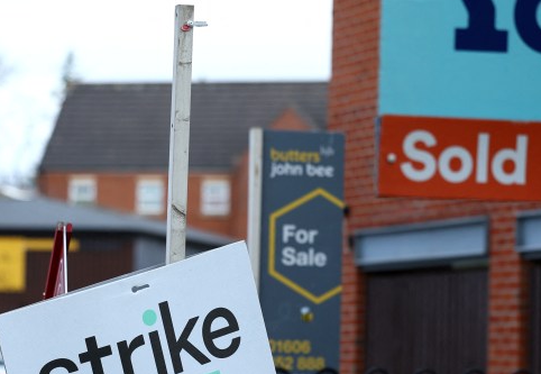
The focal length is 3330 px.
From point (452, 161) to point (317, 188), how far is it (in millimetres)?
17985

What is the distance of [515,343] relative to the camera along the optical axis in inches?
994

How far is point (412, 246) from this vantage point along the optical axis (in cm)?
2760

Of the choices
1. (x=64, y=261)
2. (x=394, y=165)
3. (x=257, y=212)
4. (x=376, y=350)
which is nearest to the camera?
(x=394, y=165)

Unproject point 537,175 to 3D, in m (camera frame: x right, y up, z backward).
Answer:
(0.53, 0.02, -6.62)

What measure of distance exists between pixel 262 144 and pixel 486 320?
3.04 metres

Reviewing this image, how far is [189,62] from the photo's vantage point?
11.5 metres

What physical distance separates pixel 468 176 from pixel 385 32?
1.12 feet

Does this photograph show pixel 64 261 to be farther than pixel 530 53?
Yes

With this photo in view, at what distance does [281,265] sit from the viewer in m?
24.4

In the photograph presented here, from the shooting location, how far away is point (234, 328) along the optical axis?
35.5ft

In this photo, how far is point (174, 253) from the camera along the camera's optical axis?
1125 cm

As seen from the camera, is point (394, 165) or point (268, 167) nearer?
point (394, 165)

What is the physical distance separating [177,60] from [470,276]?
15694 millimetres

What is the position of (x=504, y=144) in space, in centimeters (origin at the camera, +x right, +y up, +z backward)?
(46, 8, -661)

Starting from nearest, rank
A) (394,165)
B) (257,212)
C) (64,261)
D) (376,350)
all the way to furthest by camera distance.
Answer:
(394,165)
(64,261)
(257,212)
(376,350)

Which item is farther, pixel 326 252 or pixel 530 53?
pixel 326 252

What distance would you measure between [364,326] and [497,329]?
3.87 meters

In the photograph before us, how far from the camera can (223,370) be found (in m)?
10.7

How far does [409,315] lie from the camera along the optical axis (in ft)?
93.4

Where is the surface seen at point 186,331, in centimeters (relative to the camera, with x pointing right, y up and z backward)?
(-27, -47, -1075)

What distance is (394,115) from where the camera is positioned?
6.49 metres

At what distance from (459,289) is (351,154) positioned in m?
1.69
